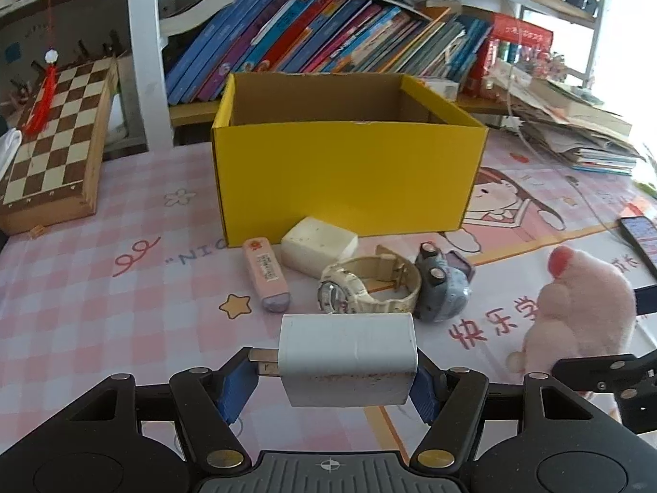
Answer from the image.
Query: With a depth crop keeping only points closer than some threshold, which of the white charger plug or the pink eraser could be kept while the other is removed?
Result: the white charger plug
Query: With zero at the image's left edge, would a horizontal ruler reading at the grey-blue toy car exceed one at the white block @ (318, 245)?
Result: yes
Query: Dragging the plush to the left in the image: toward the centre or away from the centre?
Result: toward the centre
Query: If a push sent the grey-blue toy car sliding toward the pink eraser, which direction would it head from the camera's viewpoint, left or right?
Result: left
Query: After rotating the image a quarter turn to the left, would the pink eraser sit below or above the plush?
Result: below
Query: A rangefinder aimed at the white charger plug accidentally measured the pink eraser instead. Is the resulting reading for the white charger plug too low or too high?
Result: too high
